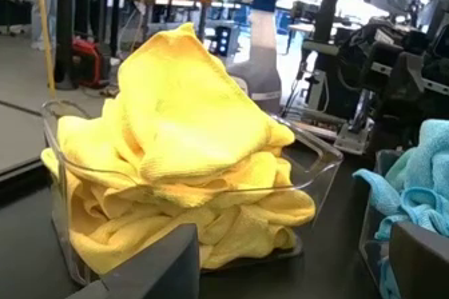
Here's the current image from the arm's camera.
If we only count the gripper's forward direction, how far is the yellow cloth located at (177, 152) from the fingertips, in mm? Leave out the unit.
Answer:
189
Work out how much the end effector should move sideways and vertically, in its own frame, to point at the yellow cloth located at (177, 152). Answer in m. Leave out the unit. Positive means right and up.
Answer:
(-0.064, -0.034)
